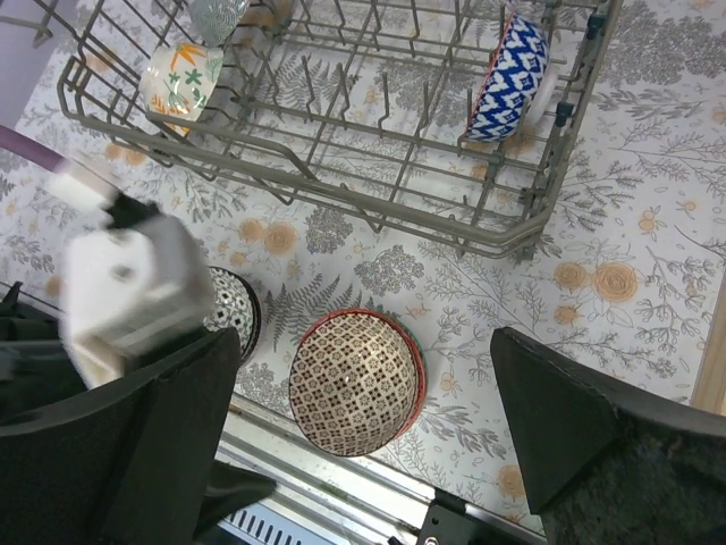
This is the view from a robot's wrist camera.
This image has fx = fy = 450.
Measure how far the blue zigzag bowl at (517, 65) is from the gripper's fingertips. Answer in centimeters. approx. 30.0cm
